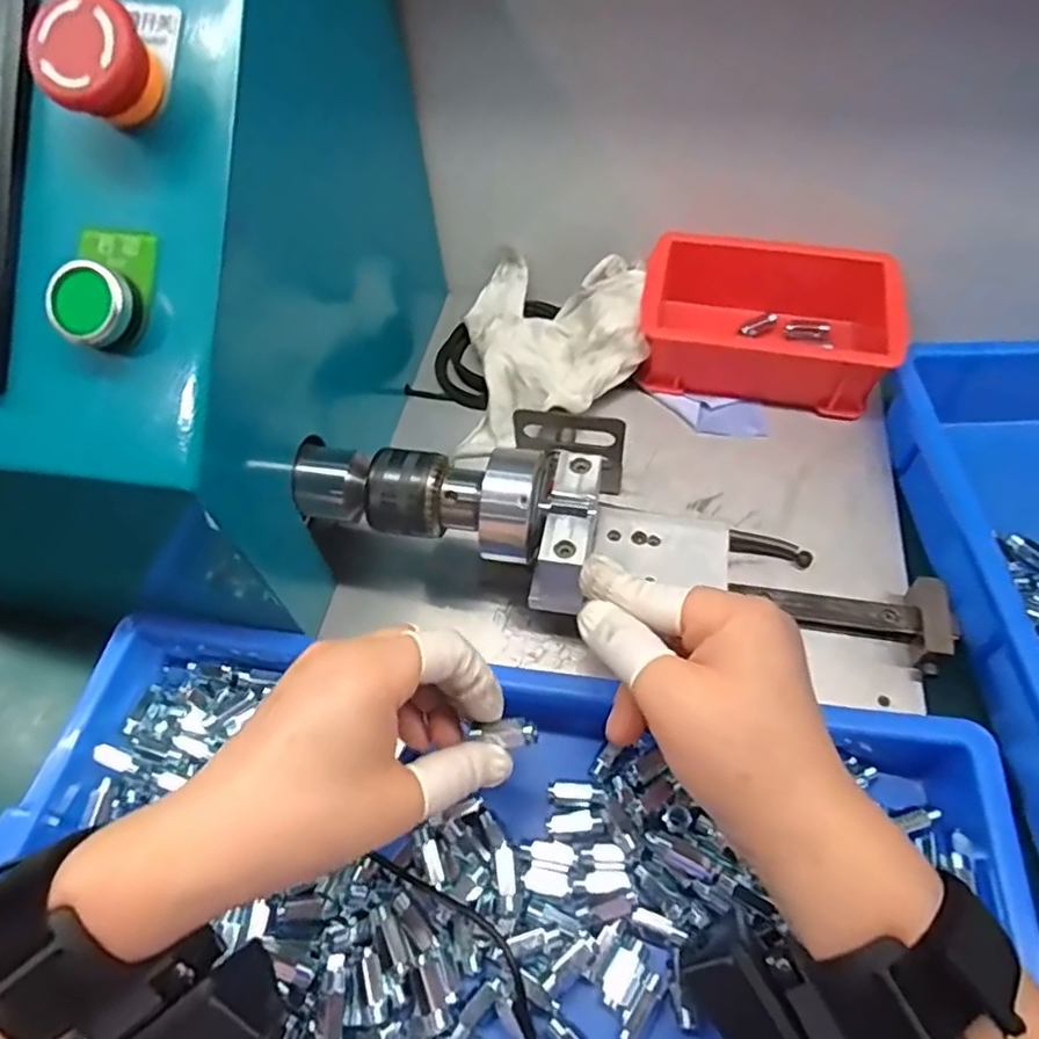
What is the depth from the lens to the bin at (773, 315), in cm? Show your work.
Opposite edges: (641, 311), (909, 342)
Actual size across the view ≈ 17.2 cm
Apparent size = √((909 − 641)² + (342 − 311)²) = 270 px
Focal length ≈ 690 px
Depth = focal length × actual size ÷ apparent size = 690 × 17.2 ÷ 270 = 44.0 cm
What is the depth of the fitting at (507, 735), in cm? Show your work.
Opposite edges: (467, 735), (537, 734)
Actual size across the view ≈ 2.9 cm
Apparent size = √((537 − 467)² + (735 − 734)²) = 70 px
Depth = focal length × actual size ÷ apparent size = 690 × 2.9 ÷ 70 = 28.6 cm
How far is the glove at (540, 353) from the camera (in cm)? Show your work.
Opposite edges: (509, 250), (507, 447)
Actual size across the view ≈ 12.9 cm
Apparent size = √((509 − 507)² + (447 − 250)²) = 197 px
Depth = focal length × actual size ÷ apparent size = 690 × 12.9 ÷ 197 = 45.2 cm
